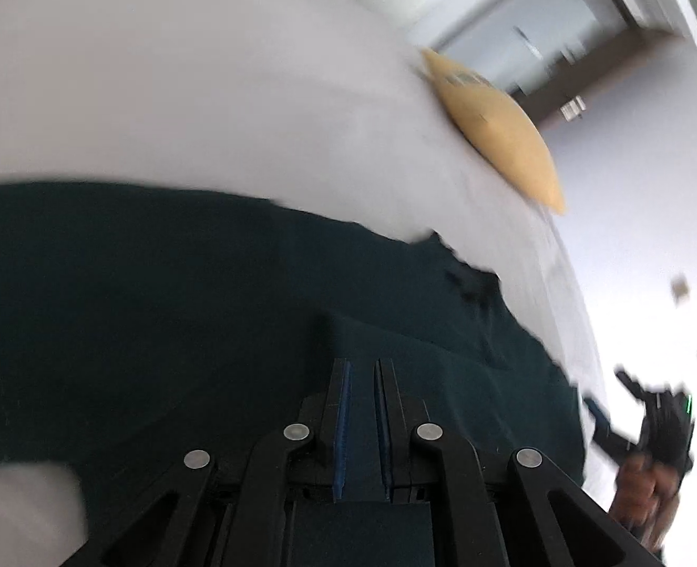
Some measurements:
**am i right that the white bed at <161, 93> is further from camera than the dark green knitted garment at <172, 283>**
yep

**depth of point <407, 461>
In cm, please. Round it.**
7 centimeters

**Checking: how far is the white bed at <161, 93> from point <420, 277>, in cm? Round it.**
26 centimeters

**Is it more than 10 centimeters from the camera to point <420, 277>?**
yep

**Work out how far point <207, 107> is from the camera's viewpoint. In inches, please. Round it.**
8 inches

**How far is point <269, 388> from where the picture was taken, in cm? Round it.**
15 centimeters

